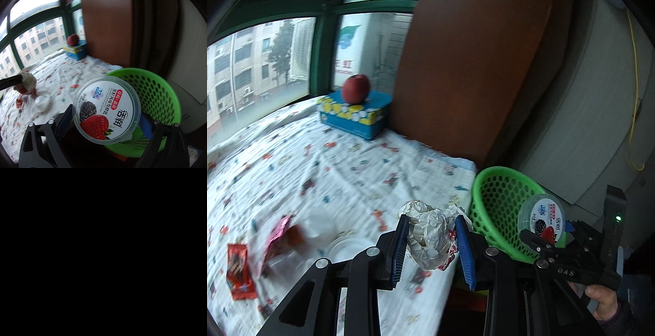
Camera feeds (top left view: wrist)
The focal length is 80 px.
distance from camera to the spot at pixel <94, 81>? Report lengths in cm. 10.7
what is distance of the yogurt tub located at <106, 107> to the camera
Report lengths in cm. 8.8
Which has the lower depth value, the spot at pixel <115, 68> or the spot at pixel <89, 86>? spot at pixel <89, 86>
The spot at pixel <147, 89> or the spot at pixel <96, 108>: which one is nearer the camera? spot at pixel <96, 108>
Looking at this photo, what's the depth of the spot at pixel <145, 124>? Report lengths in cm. 7.1
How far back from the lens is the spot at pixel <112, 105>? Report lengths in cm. 8.7
